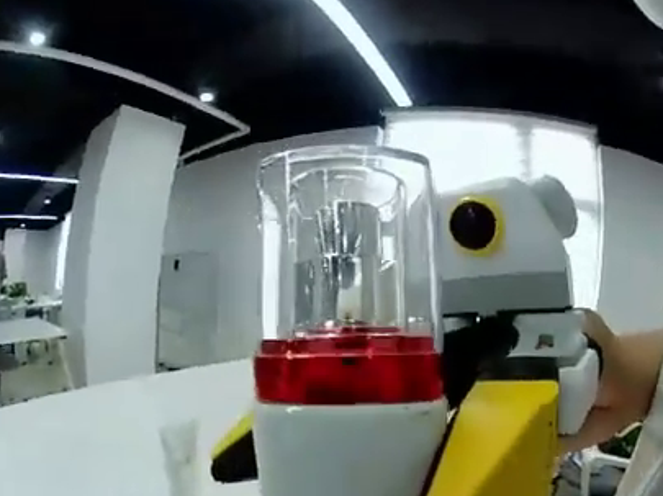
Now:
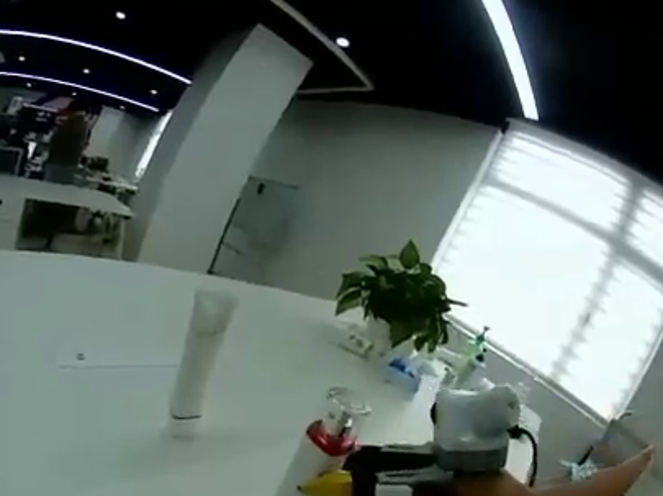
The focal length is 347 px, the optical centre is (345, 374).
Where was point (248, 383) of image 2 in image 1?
hidden
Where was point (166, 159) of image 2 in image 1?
[79, 265]
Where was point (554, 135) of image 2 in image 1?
[431, 112]
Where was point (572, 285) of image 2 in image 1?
hidden
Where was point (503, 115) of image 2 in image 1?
[377, 112]
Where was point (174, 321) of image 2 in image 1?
[144, 438]
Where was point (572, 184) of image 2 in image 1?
[465, 152]
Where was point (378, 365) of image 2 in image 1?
hidden
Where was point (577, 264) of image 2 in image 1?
hidden
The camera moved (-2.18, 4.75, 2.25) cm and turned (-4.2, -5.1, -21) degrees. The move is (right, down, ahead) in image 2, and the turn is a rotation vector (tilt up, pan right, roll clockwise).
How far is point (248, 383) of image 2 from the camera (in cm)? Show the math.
In image 1: hidden, so can't triangulate
Depth ≈ 58.8 cm
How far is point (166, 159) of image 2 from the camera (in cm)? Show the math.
In image 1: (79, 265)
Lens distortion: too large to triangulate
Depth ≈ 204.6 cm
